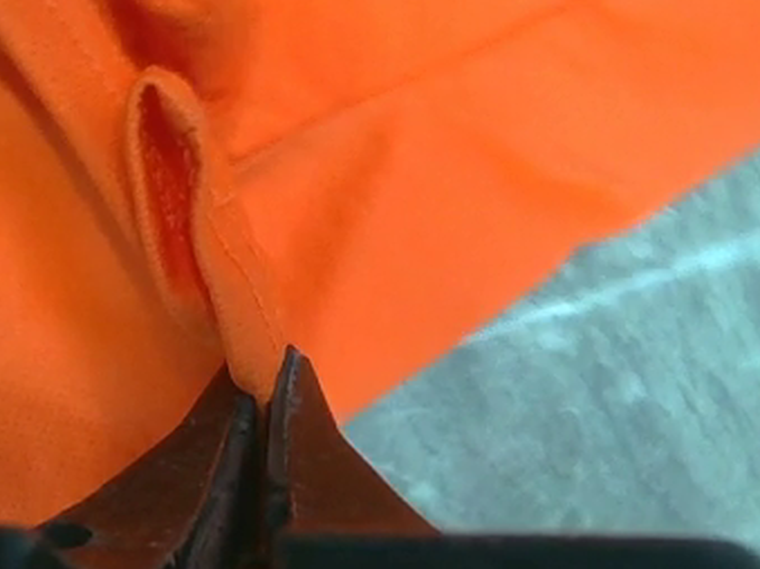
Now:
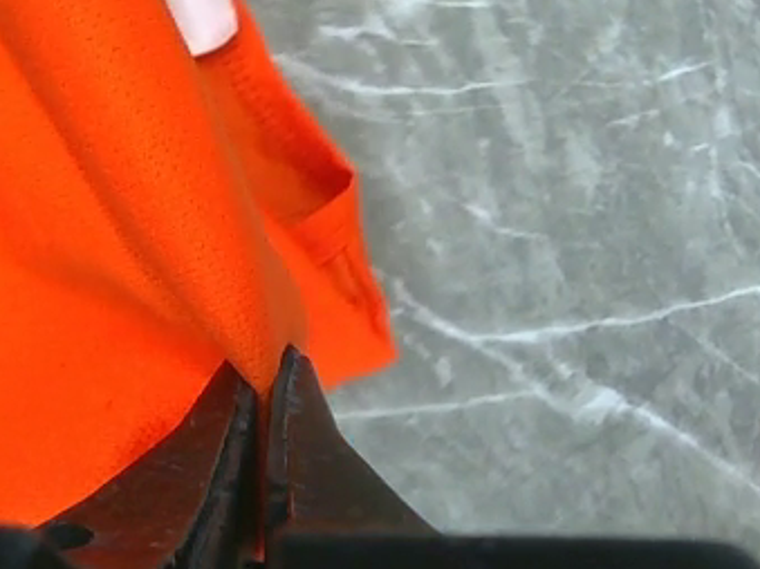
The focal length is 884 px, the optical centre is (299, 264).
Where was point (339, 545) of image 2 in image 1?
on the gripper
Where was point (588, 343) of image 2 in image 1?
hidden
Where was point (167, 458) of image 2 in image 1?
on the gripper
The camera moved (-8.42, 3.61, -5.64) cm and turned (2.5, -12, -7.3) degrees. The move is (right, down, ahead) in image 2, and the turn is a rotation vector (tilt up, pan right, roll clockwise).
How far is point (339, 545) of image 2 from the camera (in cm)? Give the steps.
Same point in image 1: it moves with the camera, so can't triangulate
Estimated depth ≈ 3.4 cm
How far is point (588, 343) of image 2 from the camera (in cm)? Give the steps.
Same point in image 1: hidden, so can't triangulate
Estimated depth ≈ 28.0 cm
